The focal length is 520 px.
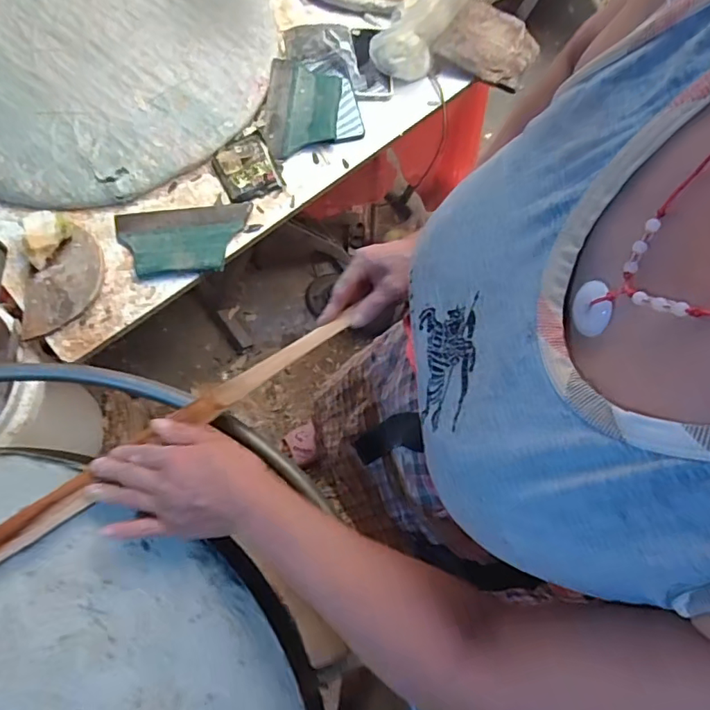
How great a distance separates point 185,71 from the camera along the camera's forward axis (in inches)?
35.36

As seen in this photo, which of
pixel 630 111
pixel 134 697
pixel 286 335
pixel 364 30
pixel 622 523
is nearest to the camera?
pixel 622 523

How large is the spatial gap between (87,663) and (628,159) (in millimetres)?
520

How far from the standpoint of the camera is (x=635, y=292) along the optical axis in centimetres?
20.4

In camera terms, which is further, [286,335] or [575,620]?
[286,335]

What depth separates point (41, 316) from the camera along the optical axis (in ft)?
2.35

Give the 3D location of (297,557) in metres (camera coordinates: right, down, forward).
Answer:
(-0.042, 0.150, 0.380)

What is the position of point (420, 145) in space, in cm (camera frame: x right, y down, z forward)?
(17.0, -54.2, 133.6)

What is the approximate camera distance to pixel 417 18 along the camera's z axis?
84.6cm

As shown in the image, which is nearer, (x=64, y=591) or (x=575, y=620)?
(x=575, y=620)

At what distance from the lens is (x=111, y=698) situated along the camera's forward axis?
16.41 inches

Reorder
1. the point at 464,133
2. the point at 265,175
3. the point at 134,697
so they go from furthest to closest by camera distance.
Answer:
the point at 464,133
the point at 265,175
the point at 134,697

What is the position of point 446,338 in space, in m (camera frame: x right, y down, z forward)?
(0.051, -0.009, 0.287)

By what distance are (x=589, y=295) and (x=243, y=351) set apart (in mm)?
1264

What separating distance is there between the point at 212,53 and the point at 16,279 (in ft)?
1.68

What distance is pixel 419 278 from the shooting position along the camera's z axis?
307 mm

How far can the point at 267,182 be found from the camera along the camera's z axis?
831 millimetres

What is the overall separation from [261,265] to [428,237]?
1.23m

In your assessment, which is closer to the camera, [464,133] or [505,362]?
[505,362]

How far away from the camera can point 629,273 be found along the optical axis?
210 millimetres

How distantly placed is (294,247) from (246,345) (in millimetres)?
307

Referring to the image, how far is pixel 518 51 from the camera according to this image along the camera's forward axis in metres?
0.94

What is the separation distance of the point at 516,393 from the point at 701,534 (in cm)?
9.0
